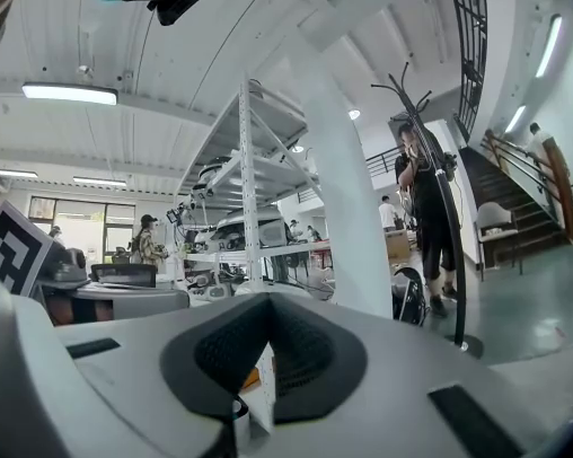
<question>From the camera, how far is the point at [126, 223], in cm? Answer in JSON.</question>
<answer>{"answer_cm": 346.8}</answer>
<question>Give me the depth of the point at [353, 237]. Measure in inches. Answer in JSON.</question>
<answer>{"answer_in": 29.5}</answer>
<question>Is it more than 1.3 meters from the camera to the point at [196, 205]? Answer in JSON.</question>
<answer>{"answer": false}</answer>
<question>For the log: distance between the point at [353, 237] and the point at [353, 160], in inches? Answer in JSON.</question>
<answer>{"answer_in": 14.1}</answer>
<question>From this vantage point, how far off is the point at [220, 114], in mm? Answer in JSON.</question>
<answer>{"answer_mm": 803}</answer>
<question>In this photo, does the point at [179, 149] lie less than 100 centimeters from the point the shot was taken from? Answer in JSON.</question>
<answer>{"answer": false}</answer>
